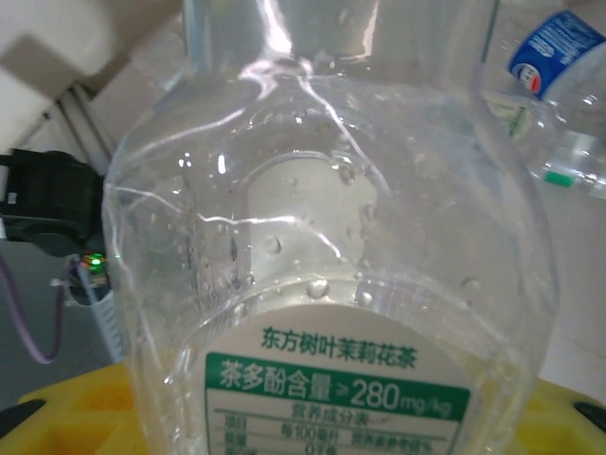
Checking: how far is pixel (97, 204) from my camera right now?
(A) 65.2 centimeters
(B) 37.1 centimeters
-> B
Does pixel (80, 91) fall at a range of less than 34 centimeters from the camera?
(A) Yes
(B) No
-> B
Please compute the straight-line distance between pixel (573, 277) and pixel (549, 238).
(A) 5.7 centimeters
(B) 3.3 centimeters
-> B
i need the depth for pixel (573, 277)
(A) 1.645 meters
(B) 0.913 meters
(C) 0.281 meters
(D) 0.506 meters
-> C
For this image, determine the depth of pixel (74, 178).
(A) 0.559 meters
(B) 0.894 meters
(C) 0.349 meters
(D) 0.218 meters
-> C
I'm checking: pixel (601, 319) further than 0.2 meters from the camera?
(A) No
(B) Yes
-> B
